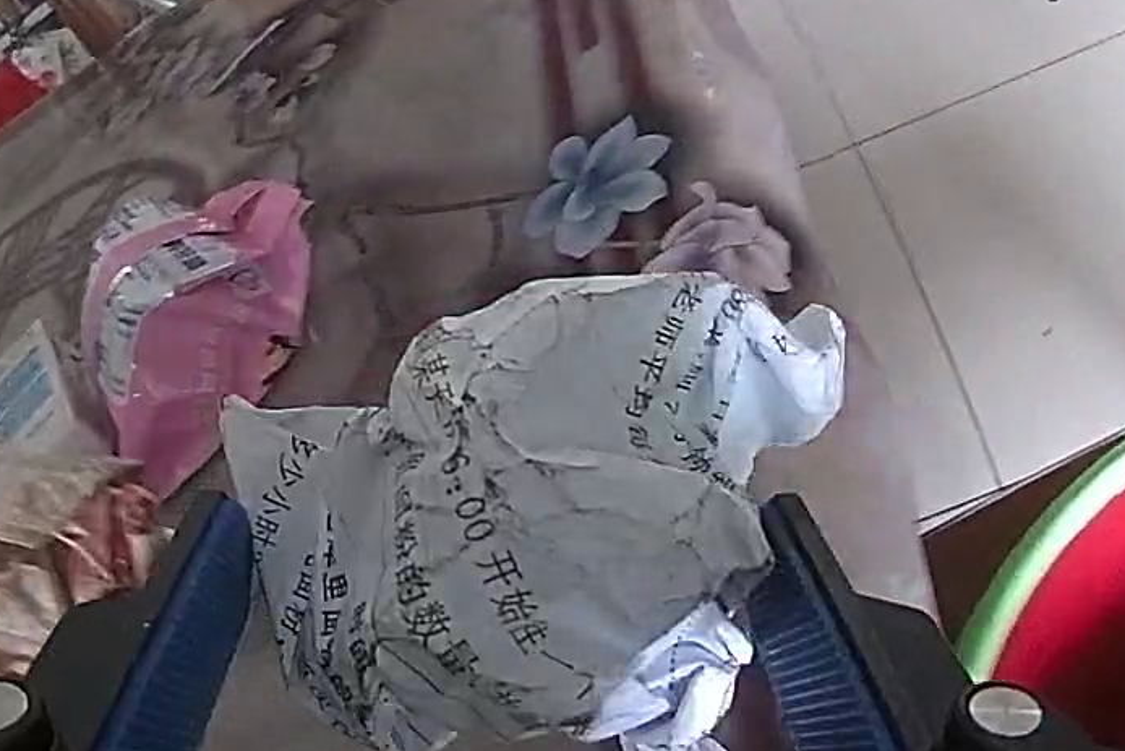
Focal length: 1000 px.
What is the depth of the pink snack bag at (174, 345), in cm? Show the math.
Real span ≈ 8.0 cm
Opposite edges: (91, 367), (302, 313)
Span in pixels = √((302 − 91)² + (367 − 313)²) = 218 px
Distance = focal length × real span ÷ span in pixels = 1000 × 8.0 ÷ 218 = 36.7 cm
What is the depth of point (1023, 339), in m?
1.011
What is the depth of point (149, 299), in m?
0.326
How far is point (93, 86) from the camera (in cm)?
80.9
